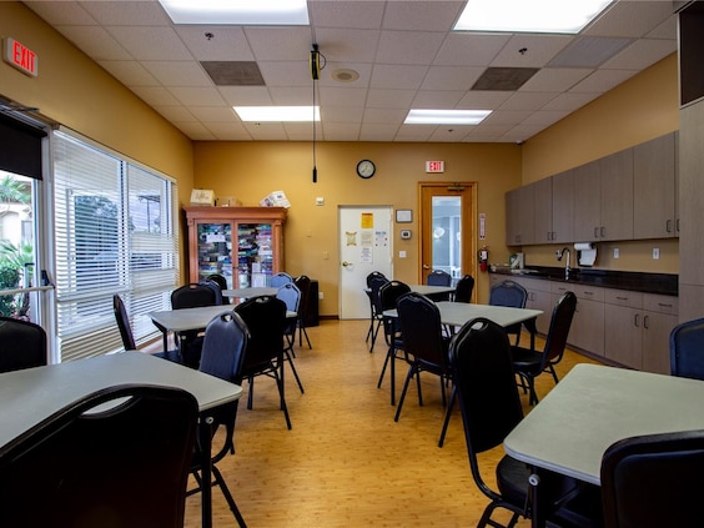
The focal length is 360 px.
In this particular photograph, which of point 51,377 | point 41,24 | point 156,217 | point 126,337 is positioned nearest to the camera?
point 51,377

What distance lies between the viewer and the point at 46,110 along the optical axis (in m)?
2.93

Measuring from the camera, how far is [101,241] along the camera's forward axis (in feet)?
12.4

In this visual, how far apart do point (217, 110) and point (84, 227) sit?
2.37m

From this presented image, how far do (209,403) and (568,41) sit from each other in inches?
166

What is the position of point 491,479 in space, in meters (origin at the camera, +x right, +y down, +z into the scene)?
(0.77, 1.20, 2.00)

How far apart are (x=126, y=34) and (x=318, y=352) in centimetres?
376

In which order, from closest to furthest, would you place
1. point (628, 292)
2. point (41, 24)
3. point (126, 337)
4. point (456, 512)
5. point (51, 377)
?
point (51, 377) → point (456, 512) → point (126, 337) → point (41, 24) → point (628, 292)

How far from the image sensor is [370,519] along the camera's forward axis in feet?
5.61

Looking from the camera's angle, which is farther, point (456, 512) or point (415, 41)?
point (415, 41)

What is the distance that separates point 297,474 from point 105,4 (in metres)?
3.69

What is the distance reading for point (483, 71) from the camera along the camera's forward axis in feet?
12.9

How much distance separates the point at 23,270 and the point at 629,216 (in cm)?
582

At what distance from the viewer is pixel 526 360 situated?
2.54 meters

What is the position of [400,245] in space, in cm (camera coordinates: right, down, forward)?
(86, -34, 645)

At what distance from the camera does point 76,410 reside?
667 millimetres

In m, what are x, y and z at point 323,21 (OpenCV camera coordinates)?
(-0.24, -2.05, 3.03)

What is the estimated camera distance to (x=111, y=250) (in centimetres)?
396

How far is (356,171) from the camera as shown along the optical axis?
6.39 meters

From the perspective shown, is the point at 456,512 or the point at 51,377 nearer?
the point at 51,377

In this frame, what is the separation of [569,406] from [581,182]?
14.4 ft

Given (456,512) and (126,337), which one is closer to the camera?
(456,512)

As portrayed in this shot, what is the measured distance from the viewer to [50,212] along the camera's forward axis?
308cm
